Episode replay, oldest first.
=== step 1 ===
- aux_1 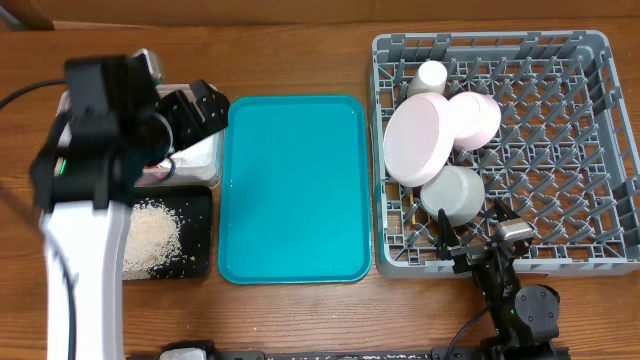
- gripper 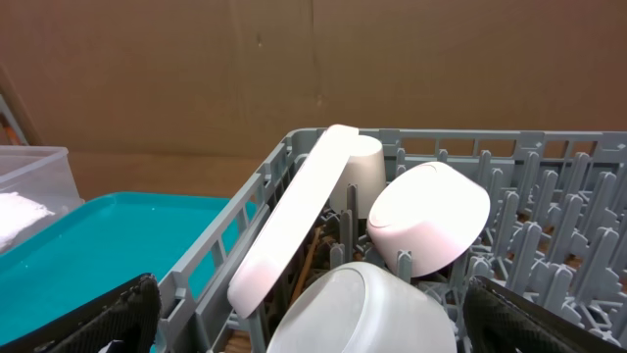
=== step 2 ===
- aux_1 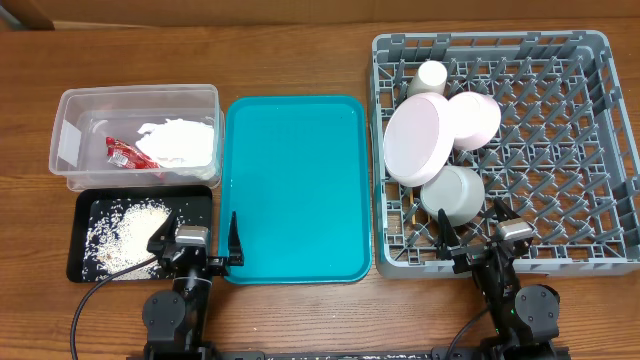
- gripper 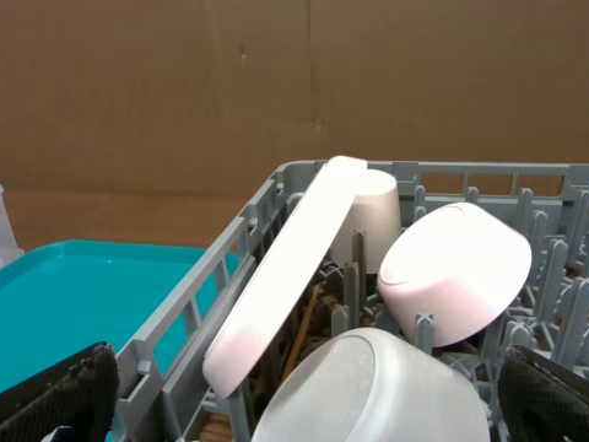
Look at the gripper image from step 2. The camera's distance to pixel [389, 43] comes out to 0.519 m.
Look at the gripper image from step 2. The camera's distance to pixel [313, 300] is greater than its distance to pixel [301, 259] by 0.172 m.
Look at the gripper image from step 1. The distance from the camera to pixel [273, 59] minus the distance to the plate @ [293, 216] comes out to 0.376 m.
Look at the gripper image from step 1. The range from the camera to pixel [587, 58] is 0.474 m.
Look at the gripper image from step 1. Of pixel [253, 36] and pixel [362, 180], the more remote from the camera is pixel [253, 36].
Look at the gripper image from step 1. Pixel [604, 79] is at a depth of 0.481 m.
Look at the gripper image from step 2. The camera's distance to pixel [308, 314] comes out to 0.356 m.
